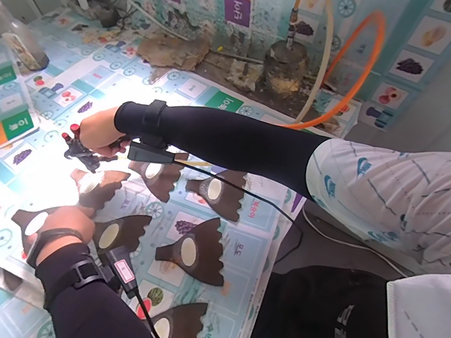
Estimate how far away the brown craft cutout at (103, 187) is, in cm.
55.0
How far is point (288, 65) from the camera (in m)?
0.587
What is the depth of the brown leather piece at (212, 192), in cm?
53.0
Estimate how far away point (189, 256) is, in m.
0.467
